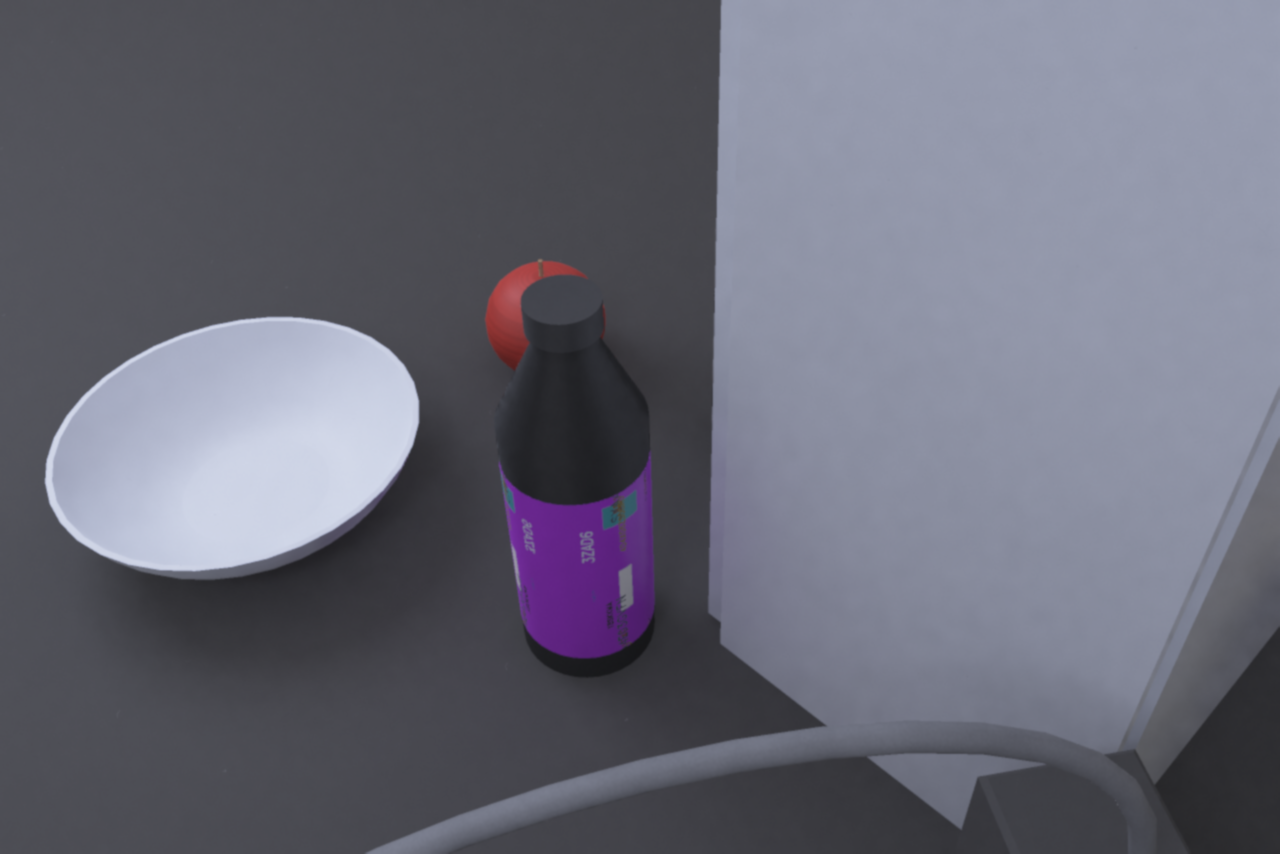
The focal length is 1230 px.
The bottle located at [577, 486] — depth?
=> 47.1 centimeters.
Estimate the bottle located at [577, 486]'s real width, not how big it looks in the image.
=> 5.9 centimeters.
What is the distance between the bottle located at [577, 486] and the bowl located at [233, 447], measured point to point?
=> 27.7 centimeters.
